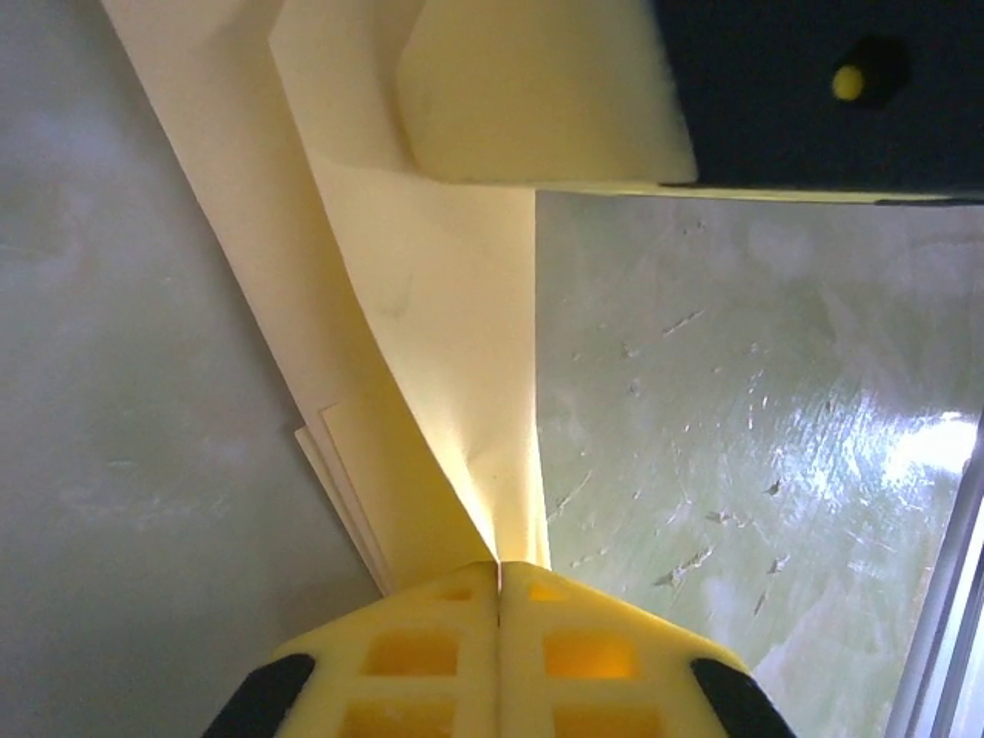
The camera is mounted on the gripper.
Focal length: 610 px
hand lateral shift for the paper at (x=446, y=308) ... left 0.8 centimeters
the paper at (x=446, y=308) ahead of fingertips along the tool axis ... 1.6 centimeters
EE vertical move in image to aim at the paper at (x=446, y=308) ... up
